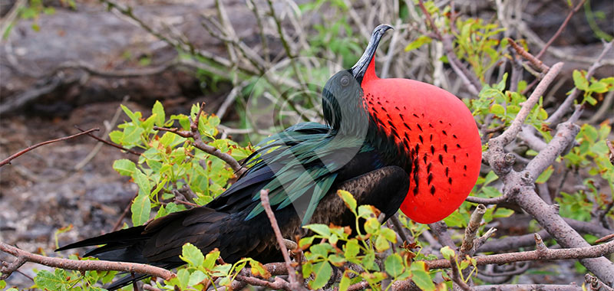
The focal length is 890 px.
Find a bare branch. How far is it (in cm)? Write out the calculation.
Location: (203, 144)
Edge pixels: (153, 126), (244, 171)
Span in the image = √((244 - 153)² + (171 - 126)²) = 102 px
True span ≈ 18.0 cm
Depth = focal length × true span / span in the image = 890 × 18.0 / 102 = 157.1 cm
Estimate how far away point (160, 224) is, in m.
1.651
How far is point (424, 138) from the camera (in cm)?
158.3
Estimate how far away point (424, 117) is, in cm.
156.3
